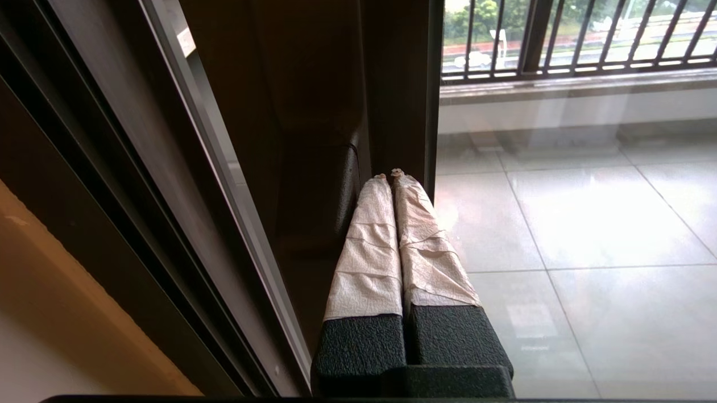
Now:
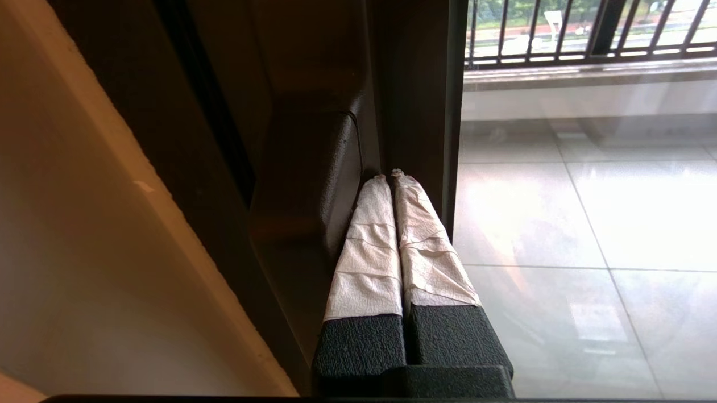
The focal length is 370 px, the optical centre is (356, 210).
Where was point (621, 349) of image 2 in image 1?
[556, 344]
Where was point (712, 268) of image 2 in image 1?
[632, 262]
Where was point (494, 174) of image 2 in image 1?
[440, 185]
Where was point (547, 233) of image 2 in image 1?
[490, 239]
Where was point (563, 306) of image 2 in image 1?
[505, 307]
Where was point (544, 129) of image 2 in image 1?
[485, 141]
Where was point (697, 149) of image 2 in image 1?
[618, 156]
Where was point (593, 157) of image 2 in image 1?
[530, 166]
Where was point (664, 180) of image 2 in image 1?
[591, 185]
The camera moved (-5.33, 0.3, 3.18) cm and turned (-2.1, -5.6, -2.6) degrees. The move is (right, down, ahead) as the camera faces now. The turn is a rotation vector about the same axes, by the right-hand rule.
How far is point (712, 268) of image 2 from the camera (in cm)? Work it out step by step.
Match in image 1: (632, 262)
Lens distortion: small
Corrected for the turn = (632, 262) rotated by (2.1, 5.6, 2.6) degrees = (689, 266)
Shift in x = 689 - 712 = -23 px
Pixels from centre = 689 - 356 = 333 px
Depth = (focal length * move right - pixels from centre * move ahead) / shift = (370 * (-5.33) - 333 * 3.18) / (-23) = (-1972.1 - 1058.94) / (-23) = -3031.04 / (-23) = 131.8 cm
